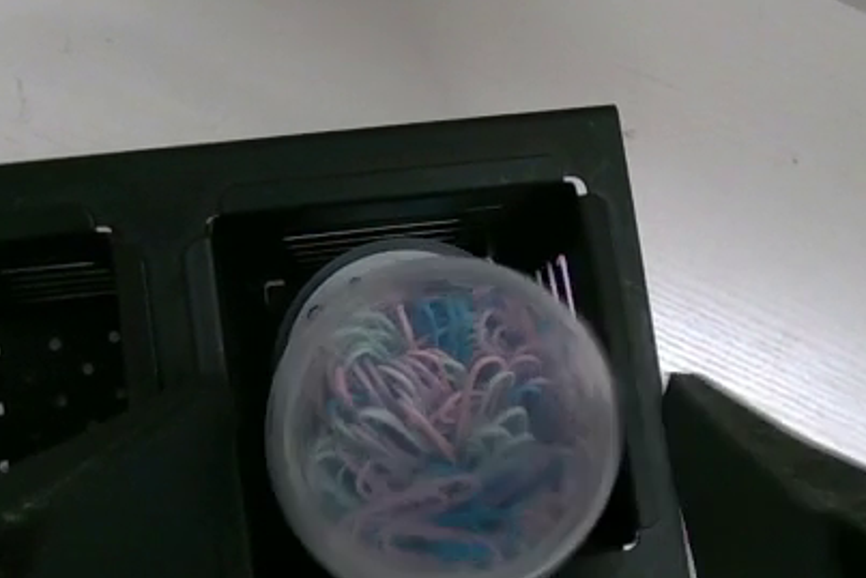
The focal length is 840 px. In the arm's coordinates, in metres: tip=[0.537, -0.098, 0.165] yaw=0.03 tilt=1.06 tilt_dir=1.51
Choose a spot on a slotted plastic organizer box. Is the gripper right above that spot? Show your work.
Slotted plastic organizer box: at (433, 168)
Spot straight below the gripper: (442, 390)
Error right in the picture ≈ -0.001 m
Error up in the picture ≈ 0.045 m
Picture right, in the arm's axes = (cos(yaw), sin(yaw)) = (cos(0.03), sin(0.03)) = (1.000, 0.030)
Picture up, in the arm's axes = (-sin(yaw), cos(yaw)) = (-0.030, 1.000)
Move = error right · picture right + error up · picture up = -0.001 · (1.000, 0.030) + 0.045 · (-0.030, 1.000) = (-0.002, 0.045) m
New position = tip + move = (0.537, -0.098) + (-0.002, 0.045) = (0.535, -0.053) m
Length of the move = √((-0.002)² + 0.045²) = 0.045 m
Lined up (within 0.02 m)? 0.045 ≥ 0.02, so no
